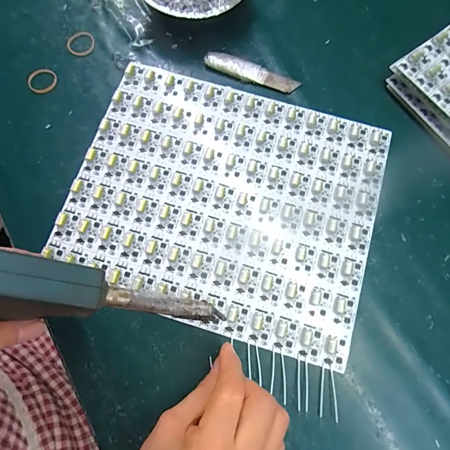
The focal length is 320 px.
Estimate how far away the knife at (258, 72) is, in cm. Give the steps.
Opposite edges: (204, 56), (295, 88)
Physical size parallel to the image plane: about 10.5 cm
Size in pixels = sqrt((295 - 204)^2 + (88 - 56)^2) = 96 px
Depth = focal length * physical size / size in pixels = 320 * 10.5 / 96 = 35.0 cm
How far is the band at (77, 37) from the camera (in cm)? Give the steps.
Opposite edges: (66, 44), (95, 44)
Physical size parallel to the image plane: about 3.2 cm
Size in pixels = 95 - 66 = 29 px
Depth = focal length * physical size / size in pixels = 320 * 3.2 / 29 = 35.3 cm
